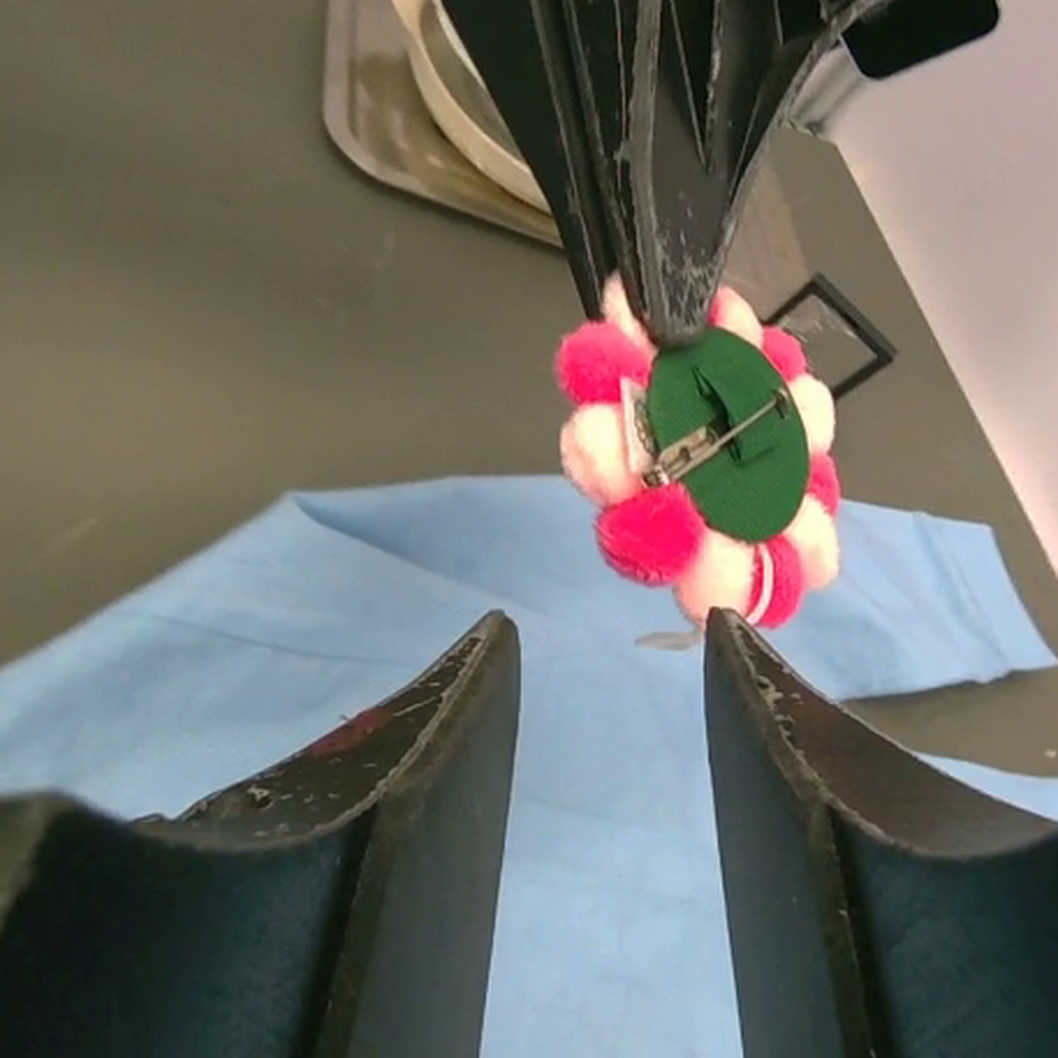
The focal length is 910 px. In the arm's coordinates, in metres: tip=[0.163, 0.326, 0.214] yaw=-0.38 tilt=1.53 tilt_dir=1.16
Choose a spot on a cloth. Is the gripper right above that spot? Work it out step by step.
Cloth: pixel (322, 605)
Spot straight below the gripper: (253, 897)
Gap right in the picture ≈ -0.006 m, ignoring height (the point only appears right of the landing spot because of the viewpoint)
Gap up in the picture ≈ 0.089 m
Picture right, in the arm's axes = (cos(yaw), sin(yaw)) = (cos(-0.38), sin(-0.38)) = (0.929, -0.371)
Picture up, in the arm's axes = (-sin(yaw), cos(yaw)) = (0.371, 0.929)
Move = gap right * picture right + gap up * picture up = -0.006 * (0.929, -0.371) + 0.089 * (0.371, 0.929) = (0.027, 0.085) m
New position = tip + move = (0.163, 0.326) + (0.027, 0.085) = (0.190, 0.411) m
Distance to move = sqrt(0.027^2 + 0.085^2) = 0.089 m
Lined up (within 0.02 m)? 0.089 >= 0.02, so no
